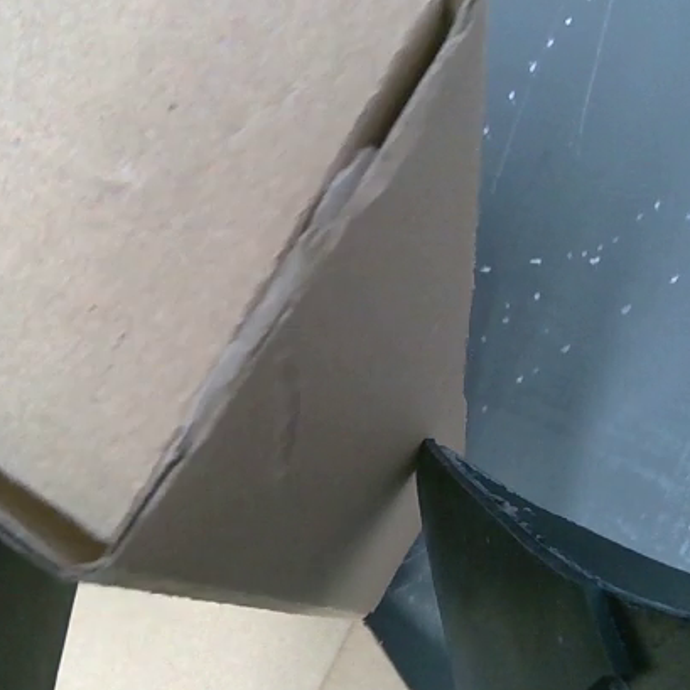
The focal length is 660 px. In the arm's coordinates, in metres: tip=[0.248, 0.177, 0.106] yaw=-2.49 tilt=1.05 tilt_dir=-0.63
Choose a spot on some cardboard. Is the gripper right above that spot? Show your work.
Cardboard: at (31, 225)
Spot straight below the gripper: (372, 454)
Gap right in the picture ≈ 0.011 m (measured in the arm's xy plane; from this camera angle, the point appears left of the landing spot)
Gap up in the picture ≈ 0.028 m
Picture right, in the arm's axes = (cos(yaw), sin(yaw)) = (cos(-2.49), sin(-2.49)) = (-0.795, -0.606)
Picture up, in the arm's axes = (-sin(yaw), cos(yaw)) = (0.606, -0.795)
Move = gap right × picture right + gap up × picture up = 0.011 × (-0.795, -0.606) + 0.028 × (0.606, -0.795) = (0.008, -0.029) m
Goal = tip + move = (0.248, 0.177) + (0.008, -0.029) = (0.256, 0.148) m
Length of the move = √(0.008² + (-0.029)²) = 0.030 m
Lined up (within 0.02 m)? 0.030 ≥ 0.02, so no
